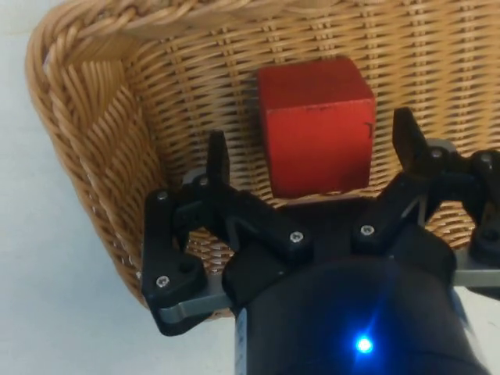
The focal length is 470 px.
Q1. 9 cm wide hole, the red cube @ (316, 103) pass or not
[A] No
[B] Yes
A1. [B] Yes

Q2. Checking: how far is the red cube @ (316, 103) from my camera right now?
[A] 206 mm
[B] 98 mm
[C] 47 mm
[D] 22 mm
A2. [A] 206 mm

